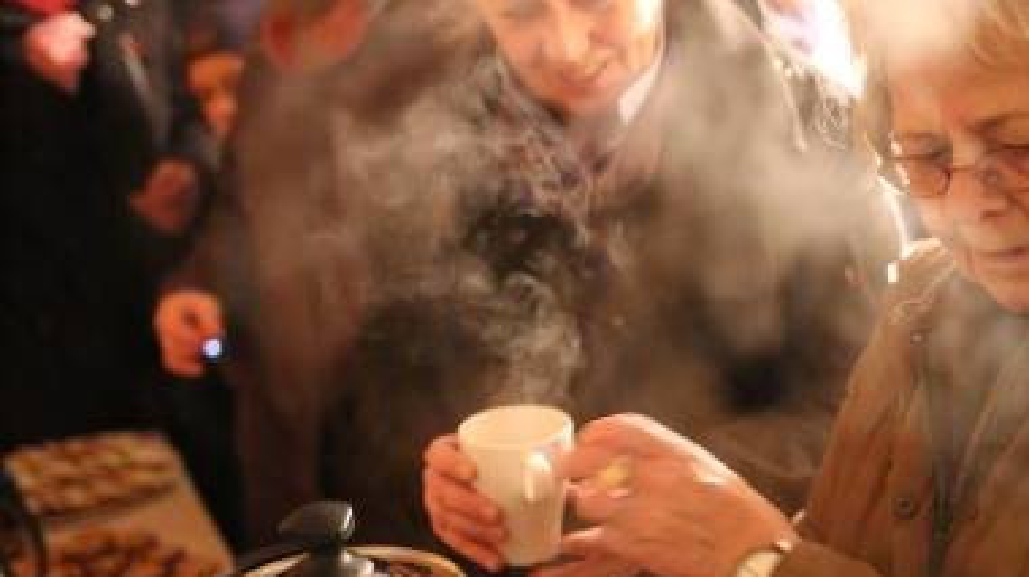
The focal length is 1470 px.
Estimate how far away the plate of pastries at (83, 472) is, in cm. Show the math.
Endpoints: (16, 490), (180, 458)
Real size: about 29.2 cm
Apparent size = sqrt((180 - 16)^2 + (490 - 458)^2) = 167 px
Distance from the camera = focal length * real size / apparent size = 1470 * 29.2 / 167 = 257.0 cm
